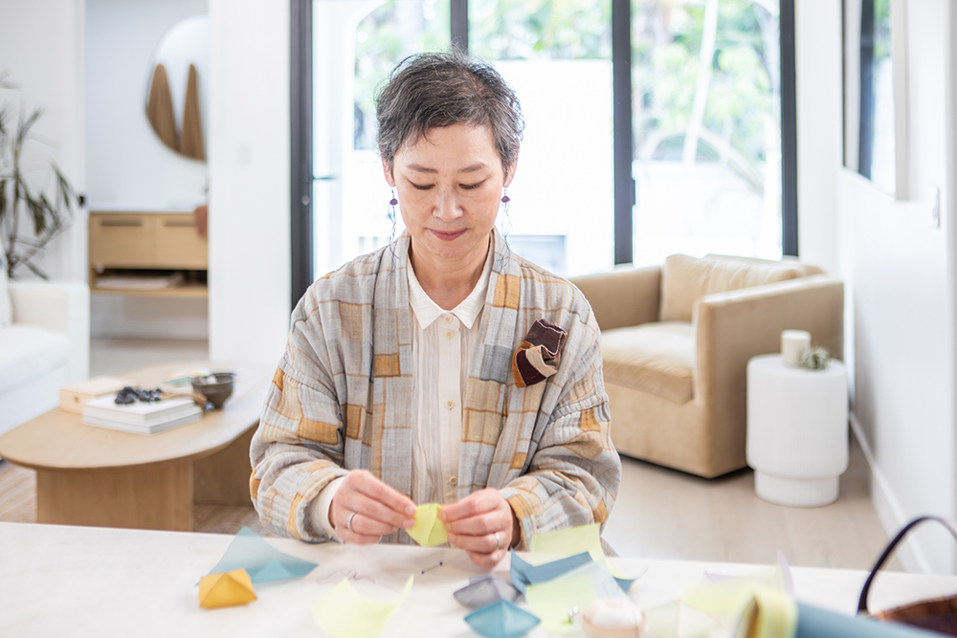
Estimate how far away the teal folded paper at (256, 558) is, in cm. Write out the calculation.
Edge pixels: (236, 534), (308, 573)
True span ≈ 9.1 cm
Span in pixels = √((308 - 236)² + (573 - 534)²) = 82 px
Focal length ≈ 860 px
Distance from the camera = focal length × true span / span in pixels = 860 × 9.1 / 82 = 95.4 cm
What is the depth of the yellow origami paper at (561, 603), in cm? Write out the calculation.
Edge pixels: (530, 611), (596, 594)
True span ≈ 6.9 cm
Span in pixels = √((596 - 530)² + (611 - 594)²) = 68 px
Distance from the camera = focal length × true span / span in pixels = 860 × 6.9 / 68 = 87.3 cm
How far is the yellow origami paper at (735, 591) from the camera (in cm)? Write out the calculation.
Edge pixels: (681, 599), (783, 580)
True span ≈ 10.3 cm
Span in pixels = √((783 - 681)² + (599 - 580)²) = 104 px
Distance from the camera = focal length × true span / span in pixels = 860 × 10.3 / 104 = 85.2 cm
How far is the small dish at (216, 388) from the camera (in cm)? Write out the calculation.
Edge pixels: (191, 385), (234, 385)
True span ≈ 12.9 cm
Span in pixels = 234 - 191 = 43 px
Distance from the camera = focal length × true span / span in pixels = 860 × 12.9 / 43 = 258.0 cm
